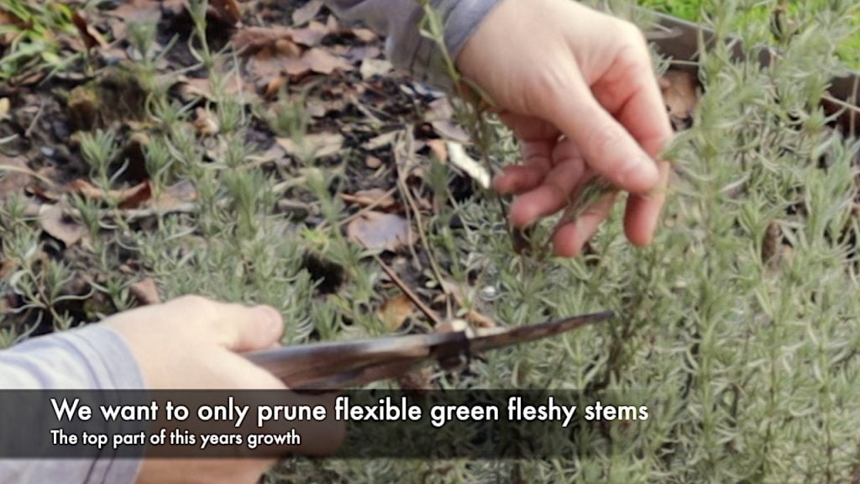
- Please give distance of the pruning shears near column 396, row 353 from the metal blade near column 532, row 332.
- 7cm
- From the camera, how far is the pruning shears near column 396, row 353?
- 84cm
